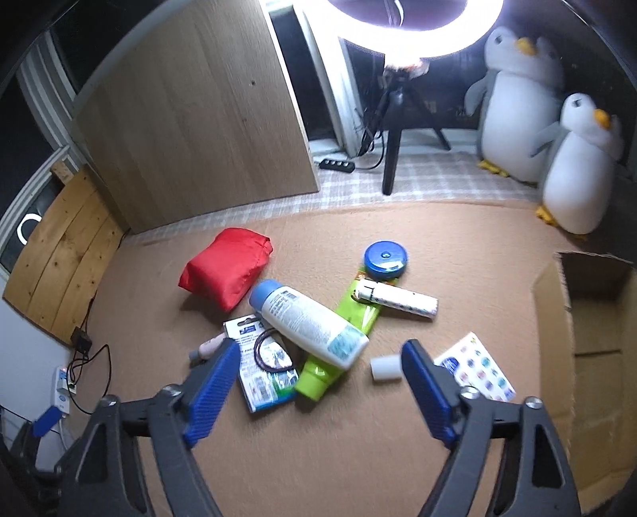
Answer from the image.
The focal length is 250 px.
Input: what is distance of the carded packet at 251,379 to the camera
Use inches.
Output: 8.8 inches
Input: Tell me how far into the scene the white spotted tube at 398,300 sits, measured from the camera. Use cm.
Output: 23.6 centimeters
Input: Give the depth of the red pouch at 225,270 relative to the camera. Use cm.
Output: 28.8 centimeters
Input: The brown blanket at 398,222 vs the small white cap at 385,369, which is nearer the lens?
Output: the small white cap
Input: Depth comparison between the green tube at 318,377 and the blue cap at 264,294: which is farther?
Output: the blue cap
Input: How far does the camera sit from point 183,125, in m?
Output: 0.326 meters
